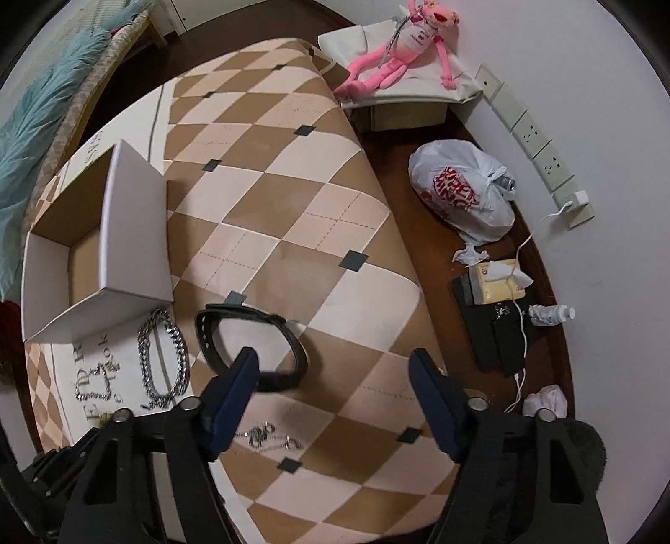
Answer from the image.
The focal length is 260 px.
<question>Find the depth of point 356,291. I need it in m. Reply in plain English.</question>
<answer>That's 0.161 meters.</answer>
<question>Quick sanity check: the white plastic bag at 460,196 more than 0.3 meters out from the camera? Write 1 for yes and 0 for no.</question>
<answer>1</answer>
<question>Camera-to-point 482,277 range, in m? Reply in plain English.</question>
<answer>I'd estimate 0.515 meters.</answer>
